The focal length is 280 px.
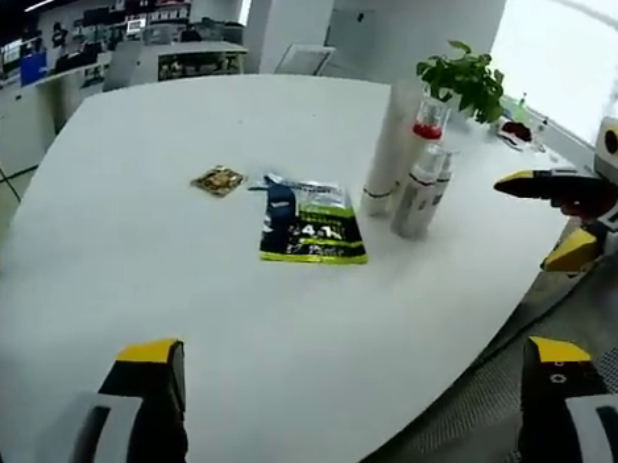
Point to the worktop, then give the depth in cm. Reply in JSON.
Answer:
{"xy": [190, 260], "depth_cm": 27.9}

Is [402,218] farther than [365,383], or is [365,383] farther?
[402,218]

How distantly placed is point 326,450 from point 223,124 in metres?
0.598

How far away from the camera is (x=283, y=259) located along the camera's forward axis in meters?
0.299

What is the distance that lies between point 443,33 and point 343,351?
300.7 centimetres

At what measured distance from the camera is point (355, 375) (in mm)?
208

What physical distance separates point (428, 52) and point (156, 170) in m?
2.898

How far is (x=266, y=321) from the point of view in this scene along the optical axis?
24.0 cm

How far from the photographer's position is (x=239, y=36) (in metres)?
3.241

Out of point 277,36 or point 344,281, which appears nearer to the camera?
point 344,281

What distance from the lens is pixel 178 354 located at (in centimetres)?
10.0

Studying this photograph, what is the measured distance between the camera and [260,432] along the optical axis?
0.538ft

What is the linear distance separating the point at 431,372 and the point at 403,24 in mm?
3312

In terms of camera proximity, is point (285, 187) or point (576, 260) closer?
point (576, 260)

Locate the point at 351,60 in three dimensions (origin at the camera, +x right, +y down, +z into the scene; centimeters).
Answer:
(47.1, -220.6, 308.2)

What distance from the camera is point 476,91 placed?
78.9cm

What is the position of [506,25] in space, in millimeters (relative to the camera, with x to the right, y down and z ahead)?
(1681, -1859, 1495)

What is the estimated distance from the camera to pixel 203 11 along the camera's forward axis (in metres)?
4.295
